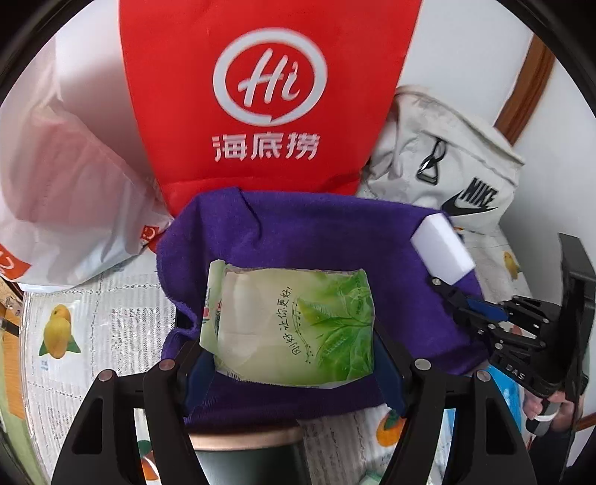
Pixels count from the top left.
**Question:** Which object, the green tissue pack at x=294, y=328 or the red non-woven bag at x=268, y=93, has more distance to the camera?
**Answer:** The red non-woven bag.

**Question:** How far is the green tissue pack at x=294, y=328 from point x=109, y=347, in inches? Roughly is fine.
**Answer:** About 8 in.

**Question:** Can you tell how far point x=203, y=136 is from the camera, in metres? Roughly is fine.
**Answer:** About 0.16 m.

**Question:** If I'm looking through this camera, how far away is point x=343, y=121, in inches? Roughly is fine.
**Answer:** About 7 in.

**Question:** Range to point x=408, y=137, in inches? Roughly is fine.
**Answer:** About 9 in.

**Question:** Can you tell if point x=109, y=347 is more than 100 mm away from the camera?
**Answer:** Yes.

